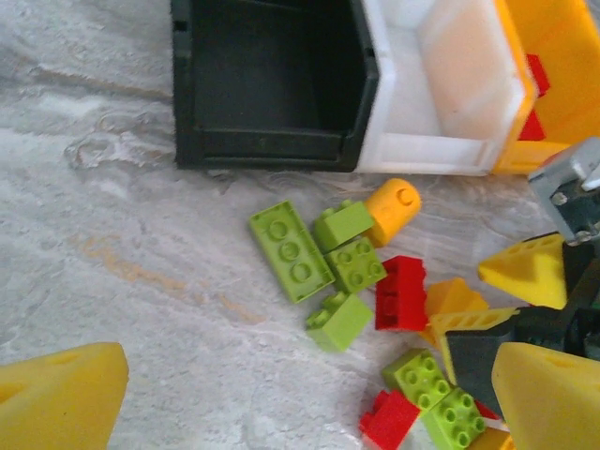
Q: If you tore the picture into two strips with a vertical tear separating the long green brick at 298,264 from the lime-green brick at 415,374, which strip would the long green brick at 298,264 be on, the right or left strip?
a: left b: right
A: a
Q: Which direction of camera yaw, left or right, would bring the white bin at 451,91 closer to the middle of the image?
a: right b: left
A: a
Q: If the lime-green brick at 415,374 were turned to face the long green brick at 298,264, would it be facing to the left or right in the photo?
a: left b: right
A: a
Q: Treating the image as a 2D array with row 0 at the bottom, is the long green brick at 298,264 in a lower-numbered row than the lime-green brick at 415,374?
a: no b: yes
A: a
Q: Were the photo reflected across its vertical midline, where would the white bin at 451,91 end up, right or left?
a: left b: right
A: a
